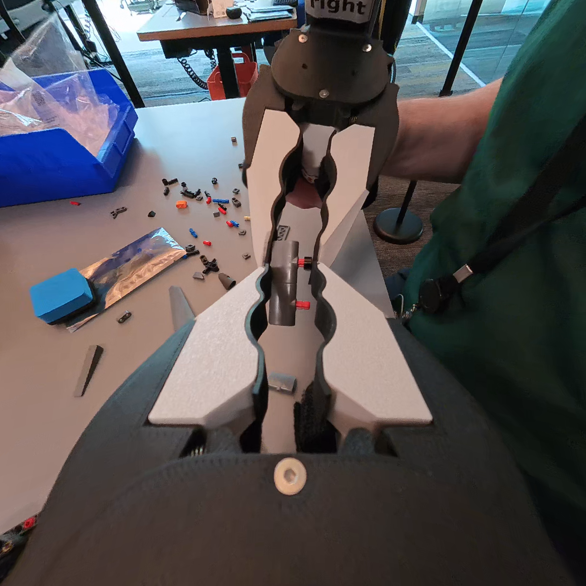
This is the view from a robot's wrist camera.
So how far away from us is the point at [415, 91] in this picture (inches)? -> It's roughly 88 in from the lens.
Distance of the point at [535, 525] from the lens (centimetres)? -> Estimated at 5 cm.
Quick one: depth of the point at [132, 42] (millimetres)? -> About 3400 mm from the camera.
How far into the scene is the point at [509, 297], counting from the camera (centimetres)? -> Roughly 18 cm.
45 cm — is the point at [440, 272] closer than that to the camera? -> Yep.
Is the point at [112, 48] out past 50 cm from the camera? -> Yep.
